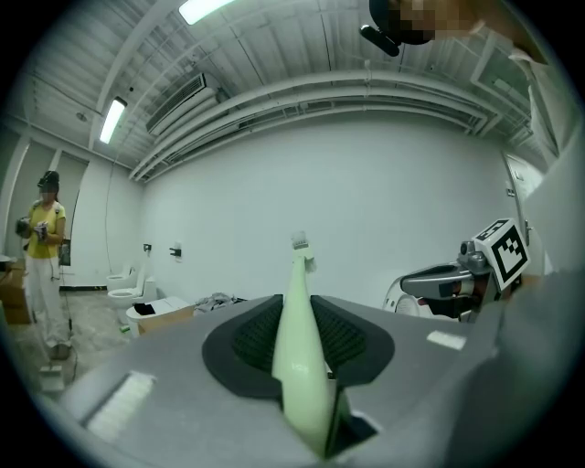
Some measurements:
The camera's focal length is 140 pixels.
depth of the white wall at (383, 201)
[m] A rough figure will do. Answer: Depth: 0.99 m.
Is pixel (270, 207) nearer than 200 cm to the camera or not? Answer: Yes
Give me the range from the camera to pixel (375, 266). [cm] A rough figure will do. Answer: I'd say 94 cm.
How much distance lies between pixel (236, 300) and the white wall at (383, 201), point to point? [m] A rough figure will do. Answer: Roughly 1.53 m.
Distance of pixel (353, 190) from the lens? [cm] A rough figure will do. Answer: Maybe 106 cm.
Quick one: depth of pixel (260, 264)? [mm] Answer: It's about 1159 mm away.
